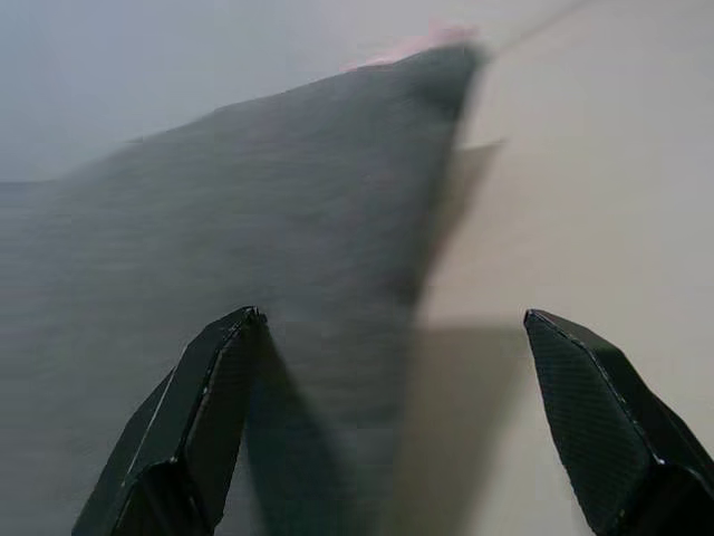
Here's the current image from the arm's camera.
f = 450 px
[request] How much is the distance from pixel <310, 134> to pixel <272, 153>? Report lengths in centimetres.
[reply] 1.5 centimetres
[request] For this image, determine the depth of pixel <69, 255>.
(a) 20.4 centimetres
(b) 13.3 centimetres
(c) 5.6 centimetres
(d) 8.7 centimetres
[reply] (b)
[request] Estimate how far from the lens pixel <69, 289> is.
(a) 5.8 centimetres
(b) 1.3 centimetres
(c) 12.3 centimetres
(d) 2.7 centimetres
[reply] (c)
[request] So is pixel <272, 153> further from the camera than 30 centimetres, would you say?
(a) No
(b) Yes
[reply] (a)
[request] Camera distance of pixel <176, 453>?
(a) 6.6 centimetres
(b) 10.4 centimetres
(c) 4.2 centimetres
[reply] (a)
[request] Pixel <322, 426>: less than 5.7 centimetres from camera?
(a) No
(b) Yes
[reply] (a)
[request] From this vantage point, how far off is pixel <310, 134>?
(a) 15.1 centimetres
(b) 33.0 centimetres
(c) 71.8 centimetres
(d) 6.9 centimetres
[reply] (a)
